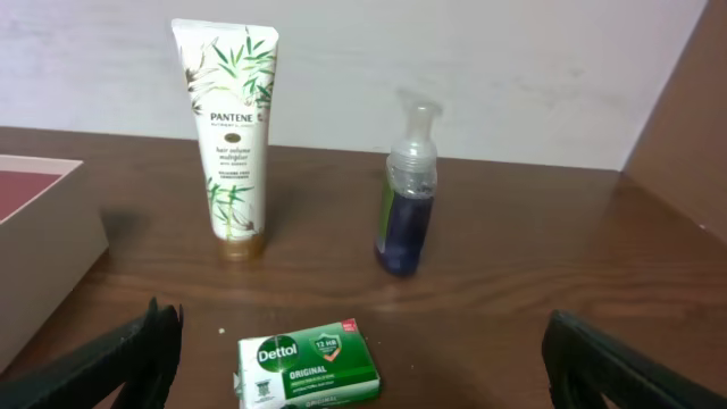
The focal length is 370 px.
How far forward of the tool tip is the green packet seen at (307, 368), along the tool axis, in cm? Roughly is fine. About 10 centimeters
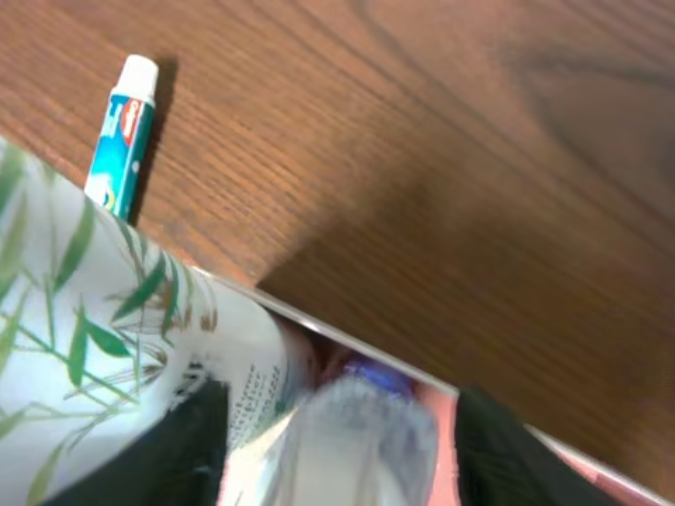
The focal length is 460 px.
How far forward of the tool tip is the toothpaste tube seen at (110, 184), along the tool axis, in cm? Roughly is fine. About 15 centimeters
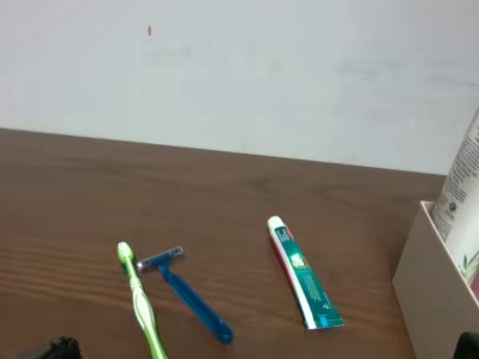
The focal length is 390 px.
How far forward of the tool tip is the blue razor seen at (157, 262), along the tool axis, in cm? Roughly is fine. About 24 centimeters
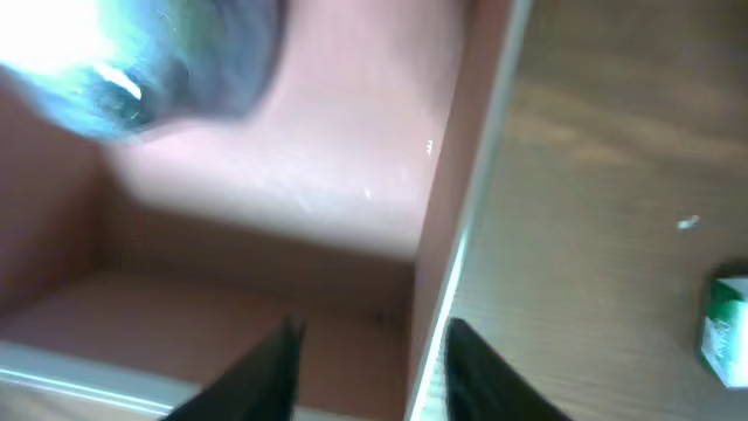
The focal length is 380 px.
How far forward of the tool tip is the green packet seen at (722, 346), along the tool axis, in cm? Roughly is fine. About 8 centimeters
